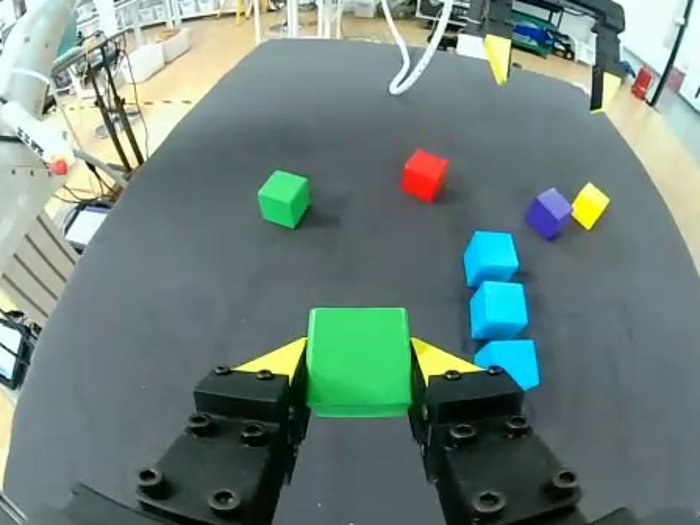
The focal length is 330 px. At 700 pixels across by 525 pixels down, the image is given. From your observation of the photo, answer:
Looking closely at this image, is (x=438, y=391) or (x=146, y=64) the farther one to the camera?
(x=146, y=64)

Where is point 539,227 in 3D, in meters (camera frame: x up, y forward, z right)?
(0.028, 0.263, 0.172)

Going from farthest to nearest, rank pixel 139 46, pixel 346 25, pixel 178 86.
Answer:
pixel 346 25
pixel 139 46
pixel 178 86

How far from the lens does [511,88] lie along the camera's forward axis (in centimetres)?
44.1

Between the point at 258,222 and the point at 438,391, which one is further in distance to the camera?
the point at 258,222

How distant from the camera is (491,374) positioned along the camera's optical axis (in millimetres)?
74

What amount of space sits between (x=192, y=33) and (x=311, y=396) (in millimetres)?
4251

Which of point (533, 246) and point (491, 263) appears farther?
point (533, 246)

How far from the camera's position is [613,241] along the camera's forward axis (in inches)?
10.36

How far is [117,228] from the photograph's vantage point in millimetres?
255

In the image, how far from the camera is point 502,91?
1.419 ft

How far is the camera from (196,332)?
0.21m

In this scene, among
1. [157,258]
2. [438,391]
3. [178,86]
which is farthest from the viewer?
[178,86]

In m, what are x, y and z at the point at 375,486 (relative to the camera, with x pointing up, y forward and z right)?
(-0.130, 0.157, 0.012)

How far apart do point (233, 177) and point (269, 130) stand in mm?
83

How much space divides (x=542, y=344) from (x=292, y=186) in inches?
8.82

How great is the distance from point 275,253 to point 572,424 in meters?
0.25

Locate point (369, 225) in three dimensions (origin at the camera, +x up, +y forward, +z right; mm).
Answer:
(30, 267, 16)

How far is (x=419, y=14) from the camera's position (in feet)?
9.21

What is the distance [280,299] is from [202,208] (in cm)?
11.9

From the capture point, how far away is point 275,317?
8.58 inches

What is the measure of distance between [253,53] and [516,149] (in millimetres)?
464

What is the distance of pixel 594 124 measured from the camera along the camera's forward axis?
0.41 m
